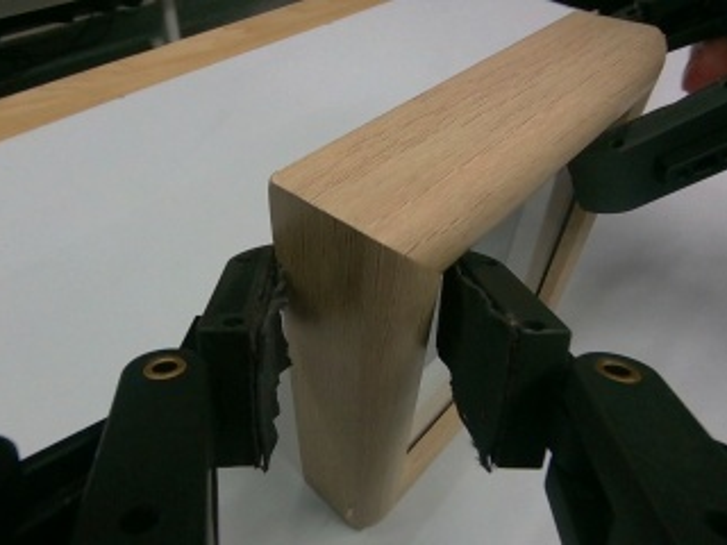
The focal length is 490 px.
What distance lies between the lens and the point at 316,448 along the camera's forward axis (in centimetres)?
13.5

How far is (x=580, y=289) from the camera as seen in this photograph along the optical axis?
0.793 feet

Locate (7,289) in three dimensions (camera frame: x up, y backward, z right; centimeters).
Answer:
(-0.8, -20.9, -16.2)

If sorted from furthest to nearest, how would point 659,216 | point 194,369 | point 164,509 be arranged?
point 659,216
point 194,369
point 164,509

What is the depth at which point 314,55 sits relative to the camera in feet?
1.284

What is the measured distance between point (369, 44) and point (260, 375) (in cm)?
39.4

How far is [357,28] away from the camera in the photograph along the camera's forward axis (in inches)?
17.10

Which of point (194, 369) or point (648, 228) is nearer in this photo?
point (194, 369)

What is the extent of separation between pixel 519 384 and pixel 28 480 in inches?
2.58

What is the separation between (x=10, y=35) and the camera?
5.199ft

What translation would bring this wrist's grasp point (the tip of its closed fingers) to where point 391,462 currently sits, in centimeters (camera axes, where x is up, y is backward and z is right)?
(-3.7, -0.3, 0.8)

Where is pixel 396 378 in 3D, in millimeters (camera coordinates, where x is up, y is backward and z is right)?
(-20, -94, 6)

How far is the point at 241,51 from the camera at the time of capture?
42.6cm

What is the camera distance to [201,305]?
0.702ft

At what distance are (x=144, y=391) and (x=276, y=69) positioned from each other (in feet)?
1.164

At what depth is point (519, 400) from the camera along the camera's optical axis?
7.2 centimetres

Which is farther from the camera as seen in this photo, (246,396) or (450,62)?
(450,62)

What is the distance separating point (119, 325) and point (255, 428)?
0.154 meters

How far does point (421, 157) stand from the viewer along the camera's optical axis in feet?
0.295

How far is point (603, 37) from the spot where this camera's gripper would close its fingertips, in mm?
99

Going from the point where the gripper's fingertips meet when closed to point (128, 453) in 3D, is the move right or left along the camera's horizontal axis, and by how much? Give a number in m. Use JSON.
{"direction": "left", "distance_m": 0.025}

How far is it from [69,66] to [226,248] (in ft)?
5.806

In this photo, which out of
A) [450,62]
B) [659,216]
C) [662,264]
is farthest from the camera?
[450,62]

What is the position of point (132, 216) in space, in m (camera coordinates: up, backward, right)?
(0.029, -0.248, -0.121)

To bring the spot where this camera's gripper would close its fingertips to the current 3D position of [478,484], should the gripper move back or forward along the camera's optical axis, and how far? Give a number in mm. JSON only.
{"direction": "forward", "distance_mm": 60}

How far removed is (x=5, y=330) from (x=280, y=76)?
257 millimetres

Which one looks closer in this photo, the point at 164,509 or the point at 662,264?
the point at 164,509
